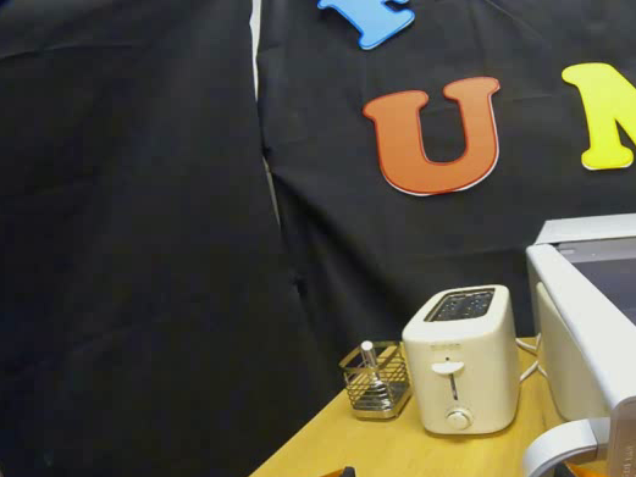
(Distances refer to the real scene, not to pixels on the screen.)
### How far is it from the spot at x=347, y=46 over to the spot at x=547, y=23?
Approx. 18.3 in

### Given the spot at x=399, y=125 and the spot at x=486, y=433, return the one closer to the camera.
The spot at x=486, y=433

### What depth would a depth sensor at the camera report for the spot at x=248, y=186?
Approx. 34.2 in

### Work out how far the spot at x=171, y=475 is from the camera's viewpoint.
Approx. 26.1 in

### Tell me the distance from the viewpoint to the spot at x=347, y=46.
Approx. 34.3 in

### Depth estimate for the spot at x=404, y=312, please.
Approx. 31.8 in

### How far away does the spot at x=547, y=23 sit from the point where this was shot?
Approx. 25.5 in

